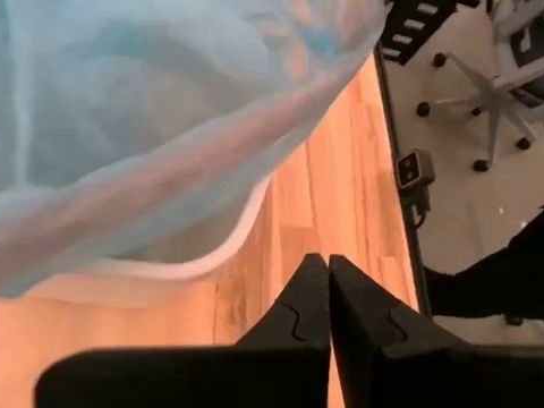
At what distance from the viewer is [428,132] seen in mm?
1782

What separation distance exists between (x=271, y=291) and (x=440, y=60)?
203.2 centimetres

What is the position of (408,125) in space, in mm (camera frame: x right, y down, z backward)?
(669, -385, -1755)

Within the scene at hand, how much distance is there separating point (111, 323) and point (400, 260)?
352mm

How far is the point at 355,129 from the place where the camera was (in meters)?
0.54

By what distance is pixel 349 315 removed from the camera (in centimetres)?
7.3

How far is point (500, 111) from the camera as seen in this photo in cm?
190.9

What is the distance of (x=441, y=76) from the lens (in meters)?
1.96

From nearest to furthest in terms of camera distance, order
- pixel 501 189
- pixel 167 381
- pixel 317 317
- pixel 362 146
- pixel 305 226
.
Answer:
1. pixel 167 381
2. pixel 317 317
3. pixel 305 226
4. pixel 362 146
5. pixel 501 189

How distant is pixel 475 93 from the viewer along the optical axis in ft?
6.47

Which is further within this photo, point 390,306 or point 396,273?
point 396,273

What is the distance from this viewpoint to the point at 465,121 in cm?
189.4

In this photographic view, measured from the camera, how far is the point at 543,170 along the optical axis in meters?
1.96

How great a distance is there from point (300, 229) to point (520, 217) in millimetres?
1802

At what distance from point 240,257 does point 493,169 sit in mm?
1873

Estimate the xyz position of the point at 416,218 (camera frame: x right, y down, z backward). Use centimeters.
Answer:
(20.9, 2.1, -51.7)

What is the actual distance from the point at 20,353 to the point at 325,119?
1.428 feet

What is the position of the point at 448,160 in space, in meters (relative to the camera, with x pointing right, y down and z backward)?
(0.873, -0.216, -1.760)

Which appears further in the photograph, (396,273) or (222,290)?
(396,273)

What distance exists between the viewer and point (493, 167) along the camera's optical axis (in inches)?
72.76

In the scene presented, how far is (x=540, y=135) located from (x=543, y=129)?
0.222 ft

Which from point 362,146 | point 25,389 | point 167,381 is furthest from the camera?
point 362,146
